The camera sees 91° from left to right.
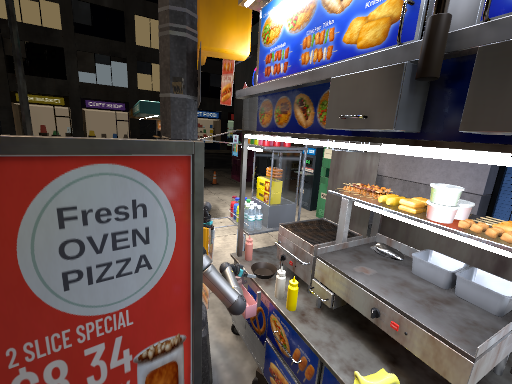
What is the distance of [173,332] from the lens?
759mm

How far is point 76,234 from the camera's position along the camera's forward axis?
0.554 meters

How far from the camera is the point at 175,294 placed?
2.409 feet

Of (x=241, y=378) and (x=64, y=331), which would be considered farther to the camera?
(x=241, y=378)

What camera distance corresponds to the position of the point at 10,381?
542 millimetres

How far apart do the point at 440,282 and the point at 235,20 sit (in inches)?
79.17

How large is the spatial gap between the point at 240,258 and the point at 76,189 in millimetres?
1541

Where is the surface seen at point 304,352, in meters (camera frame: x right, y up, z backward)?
(0.243, -0.804, -1.262)

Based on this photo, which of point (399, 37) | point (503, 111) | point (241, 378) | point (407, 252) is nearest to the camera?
point (503, 111)

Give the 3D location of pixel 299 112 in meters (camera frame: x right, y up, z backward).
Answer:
(0.209, 0.383, -1.213)

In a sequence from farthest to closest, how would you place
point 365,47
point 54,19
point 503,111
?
point 54,19 → point 365,47 → point 503,111

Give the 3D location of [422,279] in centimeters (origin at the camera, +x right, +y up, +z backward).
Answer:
(80.4, -42.2, -121.6)

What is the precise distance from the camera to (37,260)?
523mm

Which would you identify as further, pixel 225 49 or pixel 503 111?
pixel 225 49

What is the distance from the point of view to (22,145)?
463 mm

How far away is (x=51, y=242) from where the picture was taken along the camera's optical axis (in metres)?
0.531

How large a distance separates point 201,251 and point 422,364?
3.766 feet

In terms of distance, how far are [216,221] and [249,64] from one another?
724.7 centimetres

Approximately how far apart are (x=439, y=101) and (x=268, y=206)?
1.519 metres

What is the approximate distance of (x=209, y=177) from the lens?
33.429 feet

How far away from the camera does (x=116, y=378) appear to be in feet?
2.244

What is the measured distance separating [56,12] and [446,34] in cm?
2461.1

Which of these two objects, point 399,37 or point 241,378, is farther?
point 241,378
